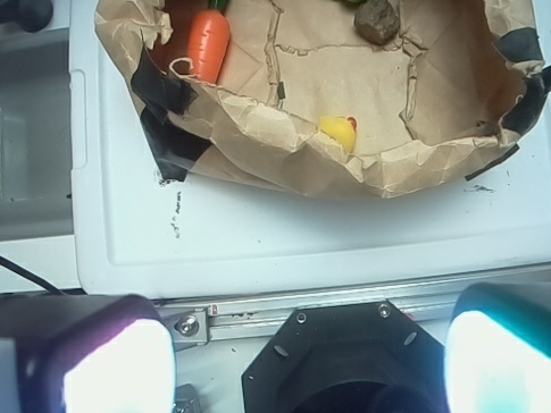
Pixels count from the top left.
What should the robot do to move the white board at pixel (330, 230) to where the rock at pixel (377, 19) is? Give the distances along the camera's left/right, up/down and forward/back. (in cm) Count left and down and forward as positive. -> (-3.6, -16.3, -1.0)
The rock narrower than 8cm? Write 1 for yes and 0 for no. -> 1
